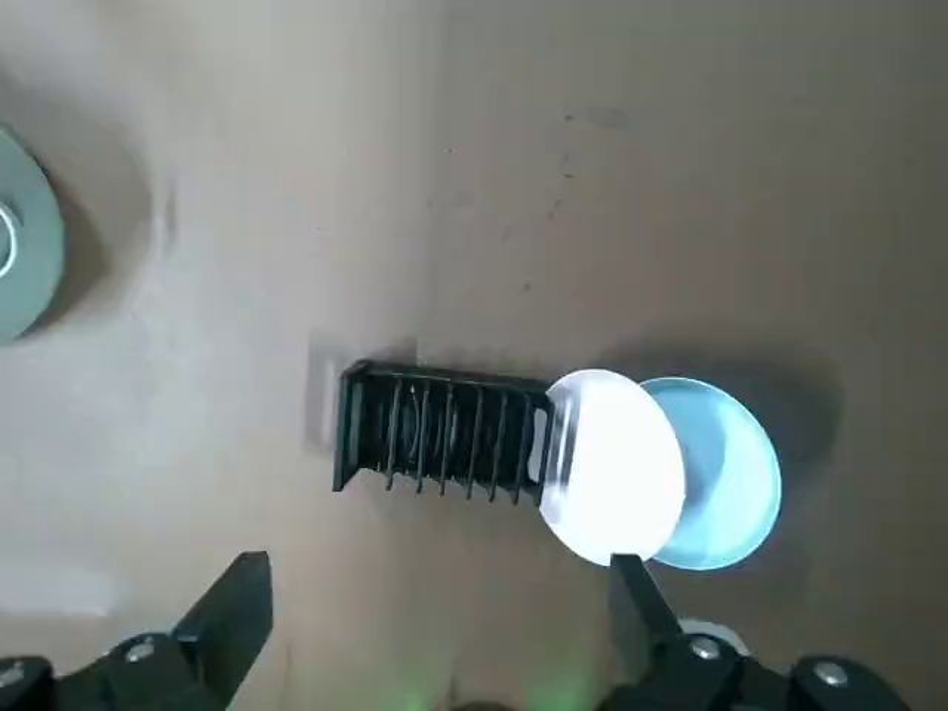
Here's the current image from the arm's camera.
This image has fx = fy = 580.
1. What side-to-side motion aligns the claw with the drying rack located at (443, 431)? Roughly is fine.
3 cm to the left
2. tcp to the drying rack along the approach axis, how far
Roughly is fine.
43 cm
